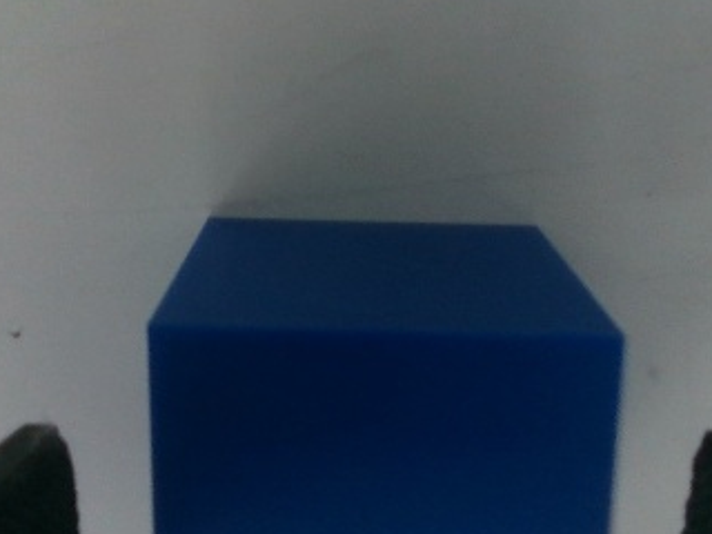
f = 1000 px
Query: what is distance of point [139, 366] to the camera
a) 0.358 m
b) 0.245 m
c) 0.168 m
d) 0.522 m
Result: c) 0.168 m
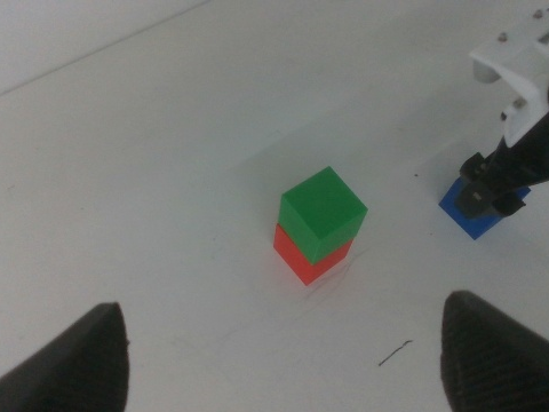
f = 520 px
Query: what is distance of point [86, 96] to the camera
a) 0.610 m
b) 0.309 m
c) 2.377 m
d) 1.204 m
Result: a) 0.610 m
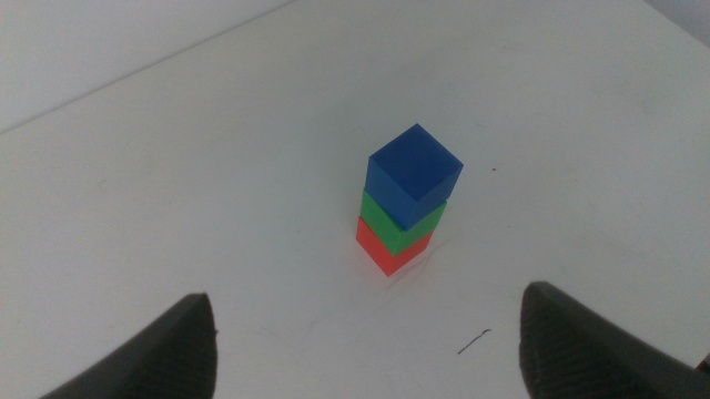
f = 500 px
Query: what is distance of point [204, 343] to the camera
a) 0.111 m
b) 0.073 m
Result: a) 0.111 m
